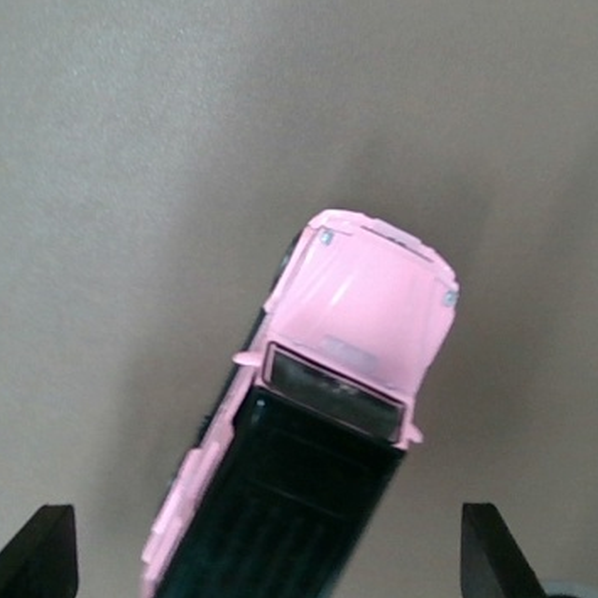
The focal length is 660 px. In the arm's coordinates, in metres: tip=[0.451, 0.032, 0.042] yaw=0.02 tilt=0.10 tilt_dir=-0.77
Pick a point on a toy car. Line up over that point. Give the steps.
Toy car: pixel (303, 455)
Going straight down, the gripper lands at: (269, 517)
Offset right in the image ~ 0.008 m
Offset up in the image ~ 0.016 m
Image right, in the arm's axes = (cos(yaw), sin(yaw)) = (cos(0.02), sin(0.02)) = (1.000, 0.020)
Image up, in the arm's axes = (-sin(yaw), cos(yaw)) = (-0.020, 1.000)
Move = offset right * image right + offset up * image up = 0.008 * (1.000, 0.020) + 0.016 * (-0.020, 1.000) = (0.008, 0.016) m
New position = tip + move = (0.451, 0.032) + (0.008, 0.016) = (0.459, 0.048) m
Distance to move = sqrt(0.008**2 + 0.016**2) = 0.018 m
Already lined up (within 0.02 m)? 0.018 < 0.02, so yes
